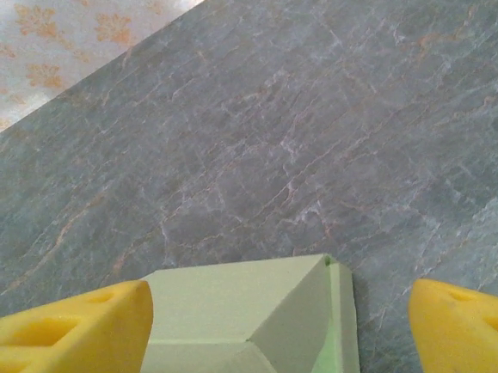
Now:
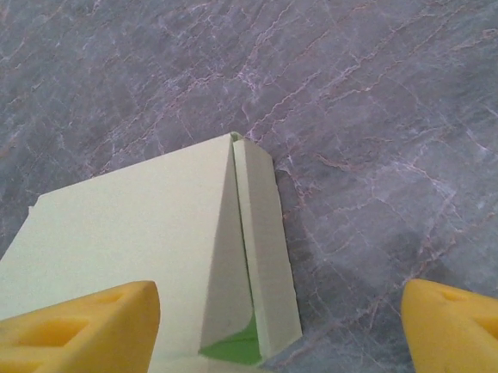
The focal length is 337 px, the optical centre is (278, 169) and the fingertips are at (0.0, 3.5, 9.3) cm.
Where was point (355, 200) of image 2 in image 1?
[367, 232]
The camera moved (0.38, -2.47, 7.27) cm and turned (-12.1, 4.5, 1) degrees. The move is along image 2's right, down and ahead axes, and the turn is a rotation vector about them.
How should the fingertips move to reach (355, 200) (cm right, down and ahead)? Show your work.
In image 1: (367, 232)
Lens distortion: small
Without the rotation = (367, 232) rotated by (12.1, -4.5, -1) degrees = (338, 158)
Parallax in y = 158 - 200 = -42 px
Pixels from centre = 158 - 169 = -11 px
Depth = (focal length * move down - pixels from centre * move ahead) / parallax = (337 * (-2.47) - (-11) * 7.27) / (-42) = (-832.39 - (-79.97)) / (-42) = -752.42 / (-42) = 17.9 cm
Right of the camera = (x - centre x) * depth / focal length = (355 - 278) * 17.9 / 337 = 4.1 cm
Down from the camera = (y - centre y) * depth / focal length = (200 - 169) * 17.9 / 337 = 1.6 cm
From the fingertips = (right, down, depth) - fingertips = (4.1, 1.6, 17.9) - (0.0, 3.5, 9.3) = (4.1, -1.9, 8.6) cm
Between the fingers? no
